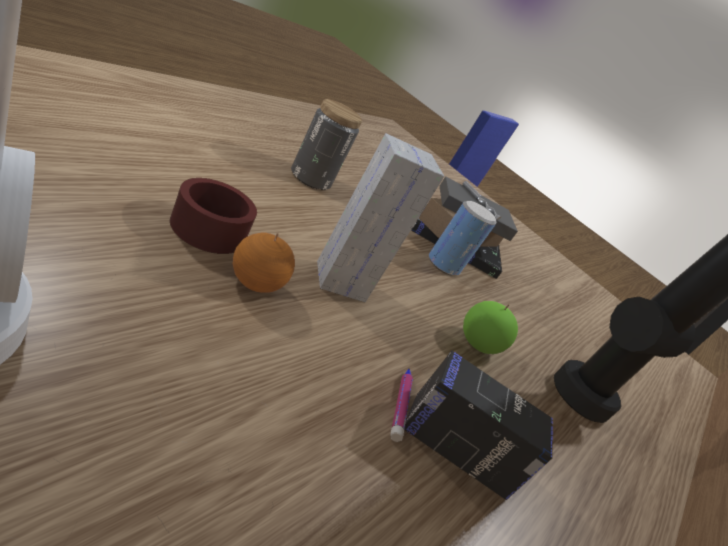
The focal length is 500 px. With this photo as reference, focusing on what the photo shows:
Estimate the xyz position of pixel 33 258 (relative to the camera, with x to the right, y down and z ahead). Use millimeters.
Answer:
(-315, -14, 485)

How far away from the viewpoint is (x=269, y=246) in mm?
571

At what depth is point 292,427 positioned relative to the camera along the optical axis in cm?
47.1

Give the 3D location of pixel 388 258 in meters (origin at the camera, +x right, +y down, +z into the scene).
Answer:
(0.032, -0.019, 0.657)

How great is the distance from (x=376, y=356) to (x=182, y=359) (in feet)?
0.766

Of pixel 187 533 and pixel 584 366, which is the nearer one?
pixel 187 533

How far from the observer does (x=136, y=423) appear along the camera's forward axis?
0.402 meters

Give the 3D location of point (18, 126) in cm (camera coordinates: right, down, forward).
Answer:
(-43.2, -18.4, 63.9)

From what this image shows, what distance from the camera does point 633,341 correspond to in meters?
0.674

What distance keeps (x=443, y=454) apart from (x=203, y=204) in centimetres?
43.3

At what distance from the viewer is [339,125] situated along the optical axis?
84.6cm

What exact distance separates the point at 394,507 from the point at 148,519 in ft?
0.685

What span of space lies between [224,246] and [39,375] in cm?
26.6

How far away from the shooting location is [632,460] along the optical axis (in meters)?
0.701

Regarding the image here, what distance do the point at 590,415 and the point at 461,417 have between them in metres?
0.321

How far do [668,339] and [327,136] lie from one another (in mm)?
593

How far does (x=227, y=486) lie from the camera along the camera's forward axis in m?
0.396

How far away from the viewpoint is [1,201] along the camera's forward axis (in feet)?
1.040

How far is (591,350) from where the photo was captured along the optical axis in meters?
0.931
